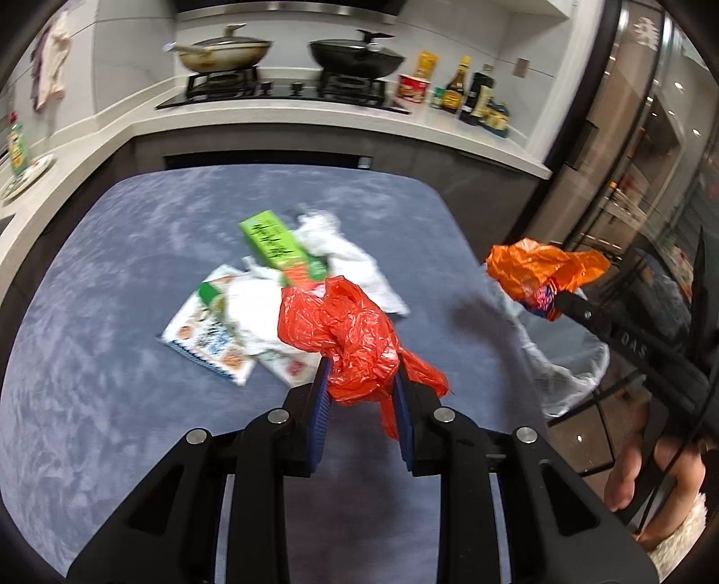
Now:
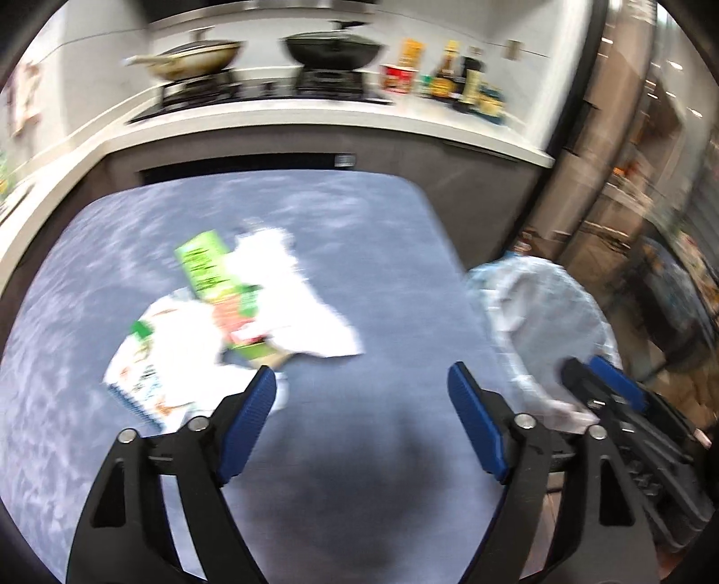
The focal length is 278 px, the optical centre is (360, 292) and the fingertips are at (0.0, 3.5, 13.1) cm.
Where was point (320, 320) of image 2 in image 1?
[380, 284]
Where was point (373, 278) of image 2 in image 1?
[410, 260]
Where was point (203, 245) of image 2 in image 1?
[265, 222]
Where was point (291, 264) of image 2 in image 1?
[347, 242]
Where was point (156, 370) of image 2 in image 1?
[221, 328]
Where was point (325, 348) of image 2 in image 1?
[384, 307]
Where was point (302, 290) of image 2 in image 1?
[363, 262]
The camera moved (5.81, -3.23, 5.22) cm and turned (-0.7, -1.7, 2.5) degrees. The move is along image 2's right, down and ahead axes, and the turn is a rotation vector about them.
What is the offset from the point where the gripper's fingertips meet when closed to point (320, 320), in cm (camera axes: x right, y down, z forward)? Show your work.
In image 1: (380, 284)
Lens distortion: small
Without the rotation = (380, 284) rotated by (0.7, 1.7, -2.5) degrees = (388, 280)
Parallax in x = 388 - 320 = 68 px
Pixels from centre = 388 - 360 = 28 px
Depth = (focal length × move right - pixels from centre × move ahead) / parallax = (278 × 5.81 - 28 × 5.22) / 68 = (1615.18 - 146.16) / 68 = 1469.02 / 68 = 21.6 cm
Right of the camera = (x - centre x) × depth / focal length = (320 - 360) × 21.6 / 278 = -3.1 cm
Down from the camera = (y - centre y) × depth / focal length = (320 - 292) × 21.6 / 278 = 2.2 cm
From the fingertips = (right, down, depth) - fingertips = (-3.1, 2.2, 21.6) - (0.0, 3.5, 13.1) = (-3.1, -1.3, 8.5) cm
Between the fingers? no
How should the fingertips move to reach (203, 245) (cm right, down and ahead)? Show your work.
In image 1: (265, 222)
Lens distortion: too large to triangulate
Depth ≈ 24.7 cm
Right of the camera ≈ -16.0 cm
Down from the camera ≈ -4.7 cm
From the fingertips = (right, down, depth) - fingertips = (-16.0, -4.7, 24.7) - (0.0, 3.5, 13.1) = (-16.0, -8.2, 11.6) cm
Between the fingers? no
